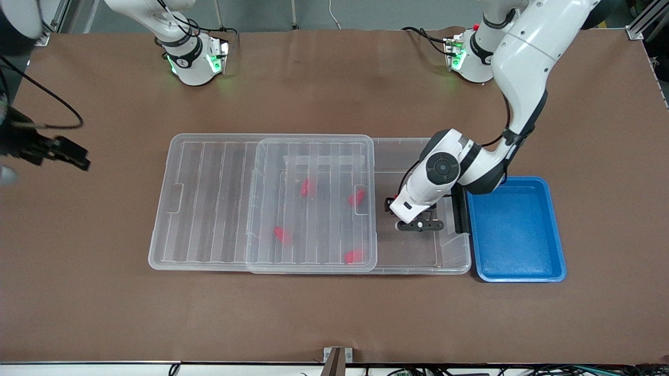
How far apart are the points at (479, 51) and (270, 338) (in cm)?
113.7
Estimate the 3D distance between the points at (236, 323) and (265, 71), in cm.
90.1
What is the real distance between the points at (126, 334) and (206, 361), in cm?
25.0
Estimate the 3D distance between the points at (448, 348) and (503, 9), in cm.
97.9
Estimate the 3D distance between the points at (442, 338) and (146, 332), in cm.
85.2
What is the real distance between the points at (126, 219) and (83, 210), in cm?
15.0
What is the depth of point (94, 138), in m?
1.227
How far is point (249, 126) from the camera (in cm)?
123.8
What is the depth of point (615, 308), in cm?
99.5
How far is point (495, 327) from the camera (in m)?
0.986
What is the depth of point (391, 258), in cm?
106.2
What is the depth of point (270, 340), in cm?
98.5
